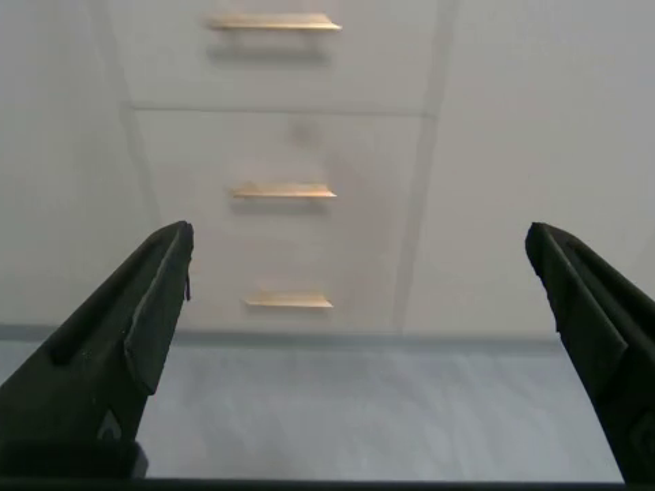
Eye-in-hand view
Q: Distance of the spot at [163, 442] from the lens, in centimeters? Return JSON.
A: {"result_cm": 83.1}
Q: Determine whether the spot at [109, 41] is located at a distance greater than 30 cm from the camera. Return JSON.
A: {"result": true}
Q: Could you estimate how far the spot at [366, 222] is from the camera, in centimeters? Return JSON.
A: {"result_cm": 78.0}
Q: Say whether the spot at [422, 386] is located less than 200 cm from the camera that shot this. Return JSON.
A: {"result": true}
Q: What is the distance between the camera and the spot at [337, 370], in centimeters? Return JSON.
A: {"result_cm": 92.2}
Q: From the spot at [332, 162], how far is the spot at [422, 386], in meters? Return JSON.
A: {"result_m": 0.491}
